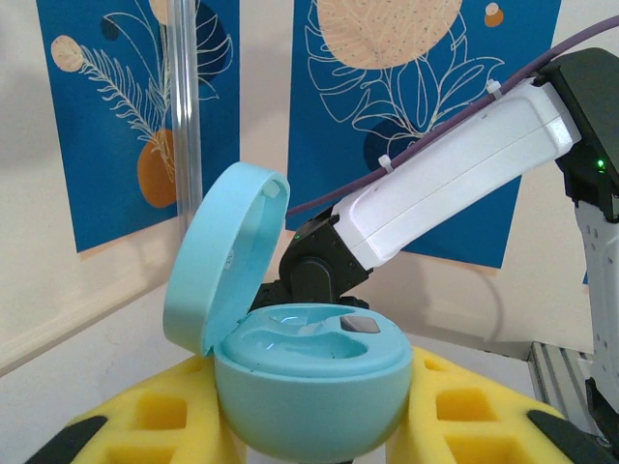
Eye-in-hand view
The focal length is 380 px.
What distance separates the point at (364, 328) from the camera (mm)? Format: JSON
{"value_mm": 84}
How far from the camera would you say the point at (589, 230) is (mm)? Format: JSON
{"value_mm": 309}
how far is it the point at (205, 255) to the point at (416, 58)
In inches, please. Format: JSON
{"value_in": 26.0}
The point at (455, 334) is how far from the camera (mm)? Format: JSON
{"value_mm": 728}
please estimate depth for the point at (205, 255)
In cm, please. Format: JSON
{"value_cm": 6.7}
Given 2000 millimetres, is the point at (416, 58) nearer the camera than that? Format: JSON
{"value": true}
